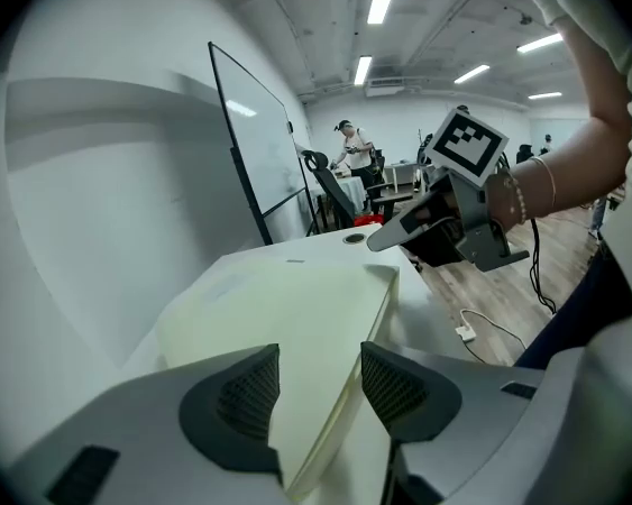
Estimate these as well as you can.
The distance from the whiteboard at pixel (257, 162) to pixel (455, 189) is 858mm.
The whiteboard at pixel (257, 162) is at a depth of 765mm.
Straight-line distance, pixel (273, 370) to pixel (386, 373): 59mm.
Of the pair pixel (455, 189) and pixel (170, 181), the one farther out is pixel (170, 181).
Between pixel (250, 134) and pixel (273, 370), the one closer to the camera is pixel (273, 370).
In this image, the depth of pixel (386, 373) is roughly 63mm.
